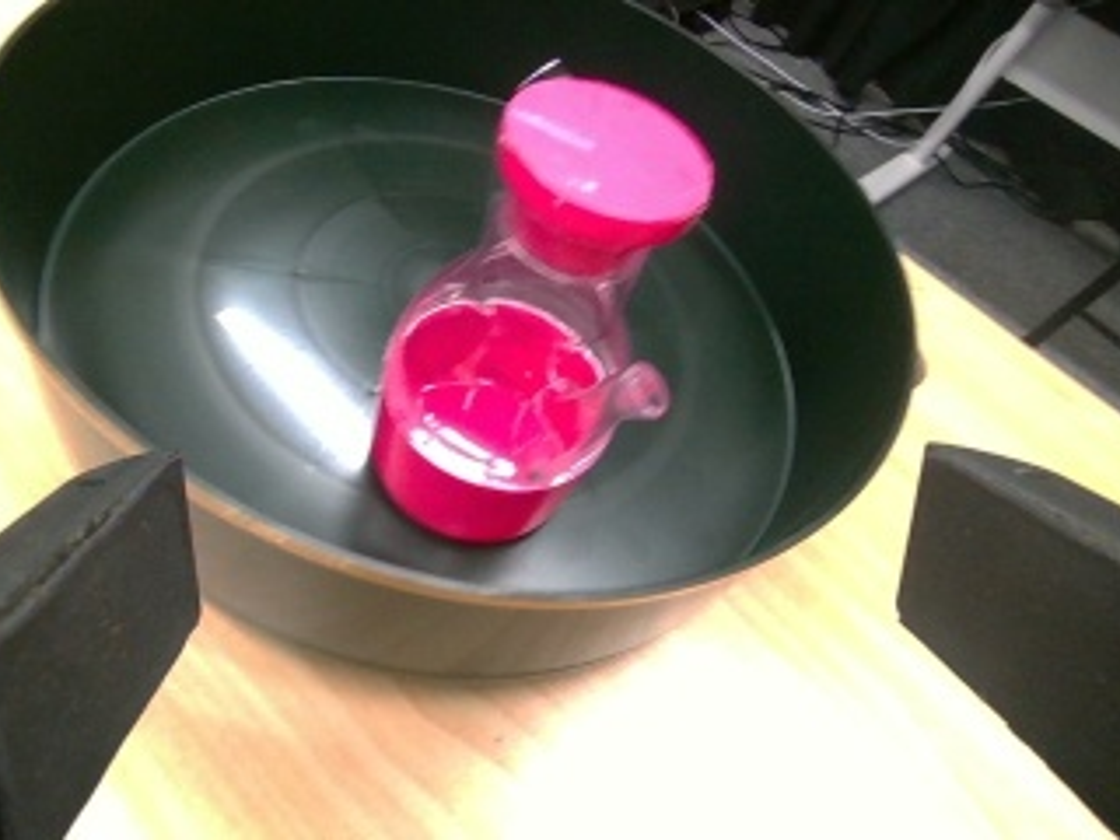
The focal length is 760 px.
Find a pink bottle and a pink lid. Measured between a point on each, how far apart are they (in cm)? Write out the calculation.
Pink bottle: at (516, 379), depth ≈ 18.0 cm
Pink lid: at (603, 159), depth ≈ 14.5 cm
Offset across the image ≈ 4.3 cm
Depth offset = 18.0 - 14.5 = 3.5 cm
Straight-line distance = sqrt(offset across the image^2 + depth offset^2) = sqrt(4.3^2 + 3.5^2) = 5.5 cm
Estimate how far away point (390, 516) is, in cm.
22.7
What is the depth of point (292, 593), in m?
0.17
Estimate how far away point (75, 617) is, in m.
0.07
